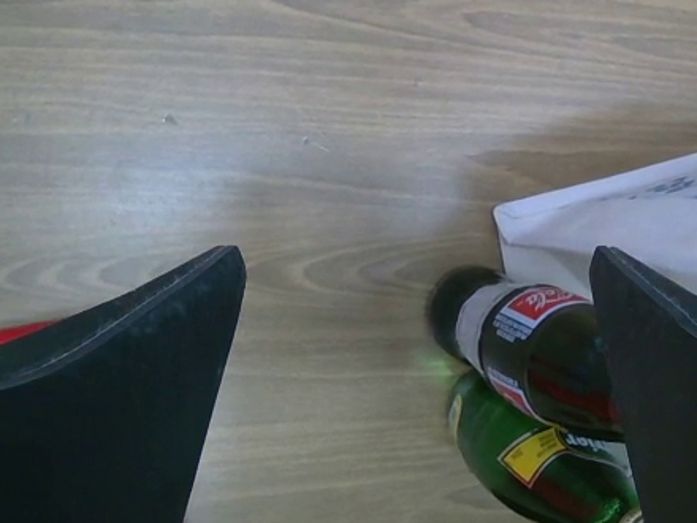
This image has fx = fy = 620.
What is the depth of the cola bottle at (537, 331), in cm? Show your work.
True span ≈ 5.5 cm
Endpoints: (513, 405), (552, 287)
Span in the image = √((552 - 513)² + (405 - 287)²) = 124 px
Distance from the camera = focal length · true span / span in the image = 620 · 5.5 / 124 = 27.5 cm
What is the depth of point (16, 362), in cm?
7.9
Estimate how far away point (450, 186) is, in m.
0.41
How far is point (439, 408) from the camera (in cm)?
39.9
